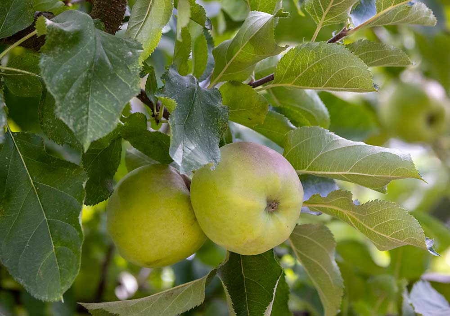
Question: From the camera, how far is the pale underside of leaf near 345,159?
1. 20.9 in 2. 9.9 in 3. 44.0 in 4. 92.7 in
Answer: 1. 20.9 in

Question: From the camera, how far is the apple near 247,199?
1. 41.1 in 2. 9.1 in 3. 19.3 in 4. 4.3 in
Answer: 3. 19.3 in

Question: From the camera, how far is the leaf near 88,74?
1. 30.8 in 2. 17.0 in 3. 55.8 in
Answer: 2. 17.0 in

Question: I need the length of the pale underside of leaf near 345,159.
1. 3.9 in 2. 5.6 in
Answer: 1. 3.9 in

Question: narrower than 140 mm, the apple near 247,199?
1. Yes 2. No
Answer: 1. Yes

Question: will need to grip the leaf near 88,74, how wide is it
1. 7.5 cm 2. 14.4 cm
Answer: 1. 7.5 cm

